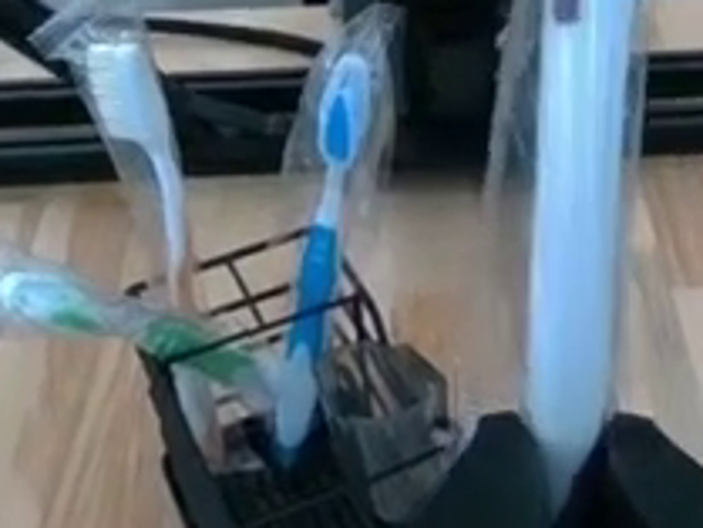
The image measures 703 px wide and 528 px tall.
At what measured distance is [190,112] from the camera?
1.894 ft

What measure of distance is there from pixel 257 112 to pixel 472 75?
4.71 inches

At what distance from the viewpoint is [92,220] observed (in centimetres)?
57.4

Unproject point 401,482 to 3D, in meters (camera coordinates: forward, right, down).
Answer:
(0.314, 0.015, 0.063)

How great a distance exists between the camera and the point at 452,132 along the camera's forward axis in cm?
58.0

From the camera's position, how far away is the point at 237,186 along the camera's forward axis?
587 mm

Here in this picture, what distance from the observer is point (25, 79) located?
646 millimetres

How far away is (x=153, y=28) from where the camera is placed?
2.326 ft

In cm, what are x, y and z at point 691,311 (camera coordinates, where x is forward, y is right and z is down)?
(48.8, 15.7, 2.1)

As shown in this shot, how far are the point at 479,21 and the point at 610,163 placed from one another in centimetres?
45.7

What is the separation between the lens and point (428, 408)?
0.314 meters

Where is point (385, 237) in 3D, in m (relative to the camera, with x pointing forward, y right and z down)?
(0.545, 0.018, -0.013)

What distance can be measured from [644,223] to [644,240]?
15mm

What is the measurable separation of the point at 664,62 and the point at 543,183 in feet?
1.795

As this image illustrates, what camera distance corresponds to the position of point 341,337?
1.210ft

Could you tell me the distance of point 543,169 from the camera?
104 millimetres
